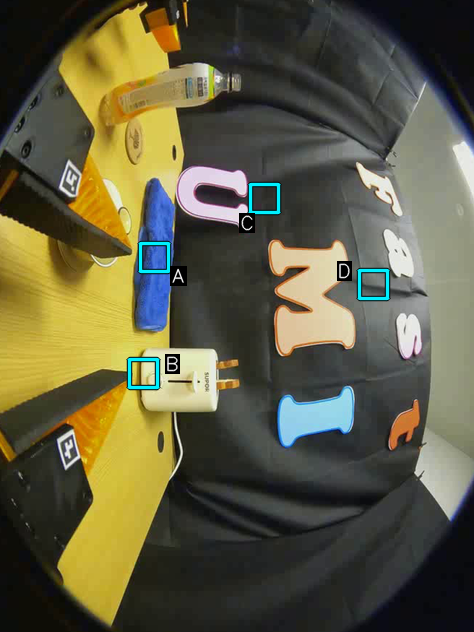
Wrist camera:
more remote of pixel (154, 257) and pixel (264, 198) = Pixel (264, 198).
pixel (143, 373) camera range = 41 cm.
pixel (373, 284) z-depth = 71 cm.
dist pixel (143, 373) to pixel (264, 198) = 76 cm.
